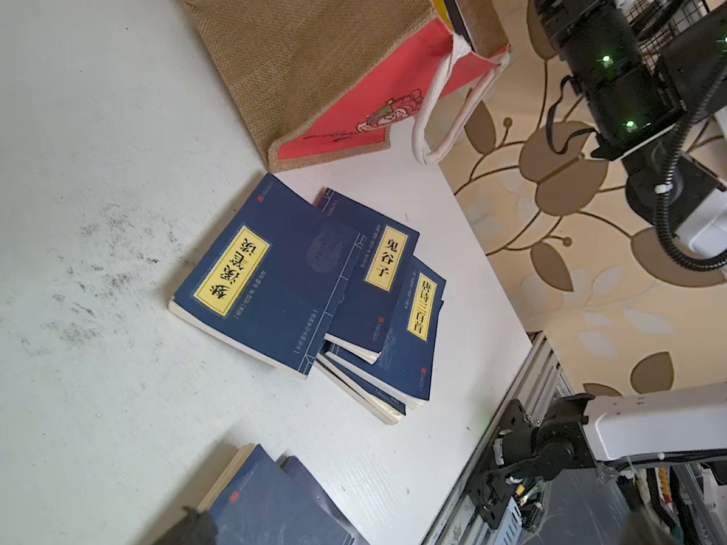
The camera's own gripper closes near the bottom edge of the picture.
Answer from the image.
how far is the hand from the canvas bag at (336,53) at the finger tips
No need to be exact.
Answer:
405 mm.
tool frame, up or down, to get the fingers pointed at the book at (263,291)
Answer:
Down.
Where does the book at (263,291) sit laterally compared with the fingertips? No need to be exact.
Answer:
145 mm to the left.
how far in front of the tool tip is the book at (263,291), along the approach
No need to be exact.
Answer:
285 mm.
